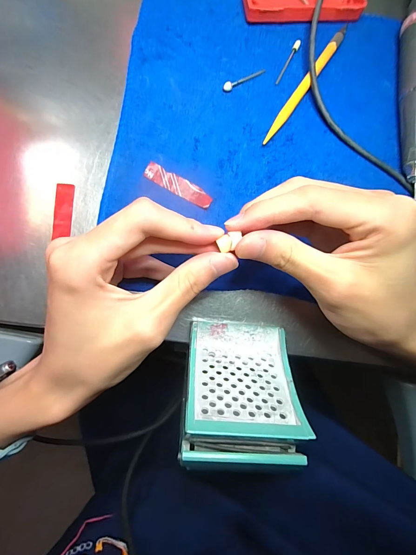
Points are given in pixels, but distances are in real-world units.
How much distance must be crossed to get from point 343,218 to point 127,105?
0.652 feet

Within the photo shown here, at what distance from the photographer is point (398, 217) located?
14.5 centimetres

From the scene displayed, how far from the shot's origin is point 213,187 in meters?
0.243

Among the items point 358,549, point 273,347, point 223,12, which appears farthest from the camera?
point 223,12

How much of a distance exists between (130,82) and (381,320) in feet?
0.852

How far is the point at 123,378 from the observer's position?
17.1cm

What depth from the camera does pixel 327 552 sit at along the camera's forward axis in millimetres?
167

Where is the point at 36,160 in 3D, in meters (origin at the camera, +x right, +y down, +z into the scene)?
(-0.209, -0.142, 0.356)

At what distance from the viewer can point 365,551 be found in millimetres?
157

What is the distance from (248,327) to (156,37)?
0.840 ft

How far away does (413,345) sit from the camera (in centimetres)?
17.8

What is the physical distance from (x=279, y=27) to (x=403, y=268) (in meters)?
0.245

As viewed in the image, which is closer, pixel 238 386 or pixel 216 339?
pixel 238 386

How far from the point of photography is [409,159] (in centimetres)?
24.6

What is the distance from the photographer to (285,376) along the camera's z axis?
0.209 m

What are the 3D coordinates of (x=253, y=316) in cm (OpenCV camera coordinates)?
(3.8, 3.2, 24.3)

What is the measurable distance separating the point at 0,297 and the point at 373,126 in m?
0.346

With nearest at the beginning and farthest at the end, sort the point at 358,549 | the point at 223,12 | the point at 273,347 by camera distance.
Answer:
the point at 358,549, the point at 273,347, the point at 223,12

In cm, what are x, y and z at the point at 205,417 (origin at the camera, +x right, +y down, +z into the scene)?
(-0.2, 8.5, 17.8)

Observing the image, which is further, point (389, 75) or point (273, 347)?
point (389, 75)

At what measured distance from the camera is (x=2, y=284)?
0.228 metres

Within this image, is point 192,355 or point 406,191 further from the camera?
point 406,191

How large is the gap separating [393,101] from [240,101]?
0.462 feet
